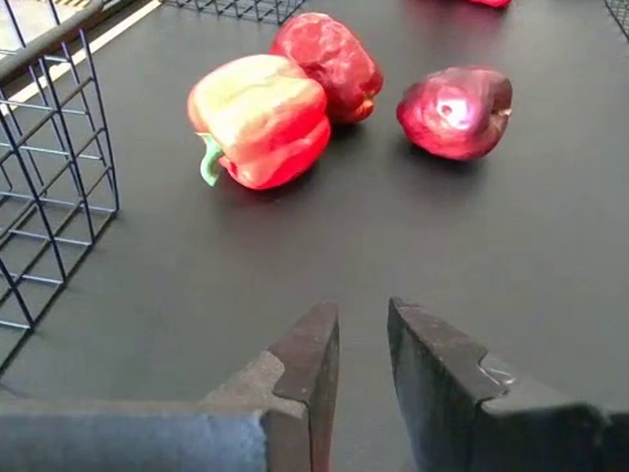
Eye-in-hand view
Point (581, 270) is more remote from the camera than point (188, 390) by 0.041 metres.
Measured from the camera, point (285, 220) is 0.270 metres away.
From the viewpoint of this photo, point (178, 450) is 0.036 metres away.
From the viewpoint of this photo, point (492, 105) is 0.272 metres away.
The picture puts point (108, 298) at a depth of 0.234 metres.
